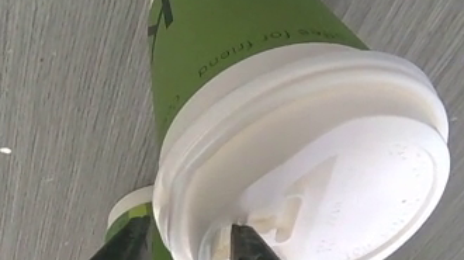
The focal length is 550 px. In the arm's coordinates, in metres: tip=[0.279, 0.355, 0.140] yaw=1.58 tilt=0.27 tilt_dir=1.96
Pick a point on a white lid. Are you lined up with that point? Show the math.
White lid: pixel (319, 152)
Where the gripper would land: (188, 233)
Gap right in the picture ≈ 0.032 m
Gap up in the picture ≈ 0.027 m
Picture right, in the arm's axes = (cos(yaw), sin(yaw)) = (cos(1.58), sin(1.58)) = (-0.009, 1.000)
Picture up, in the arm's axes = (-sin(yaw), cos(yaw)) = (-1.000, -0.009)
Move = gap right × picture right + gap up × picture up = 0.032 × (-0.009, 1.000) + 0.027 × (-1.000, -0.009) = (-0.027, 0.032) m
New position = tip + move = (0.279, 0.355) + (-0.027, 0.032) = (0.252, 0.387) m
Distance to move = √((-0.027)² + 0.032²) = 0.042 m
Lined up (within 0.02 m)? 0.042 ≥ 0.02, so no
